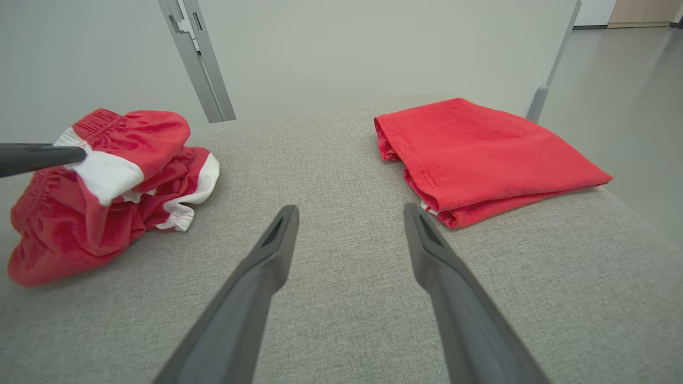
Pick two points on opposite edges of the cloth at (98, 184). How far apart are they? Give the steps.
True size ≈ 10.4 cm
Endpoints: (74, 124), (125, 247)
Size in pixels = √((125 - 74)² + (247 - 124)²) = 133 px
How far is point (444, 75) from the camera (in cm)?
75.2
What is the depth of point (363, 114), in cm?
42.2
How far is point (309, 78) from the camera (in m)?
0.697
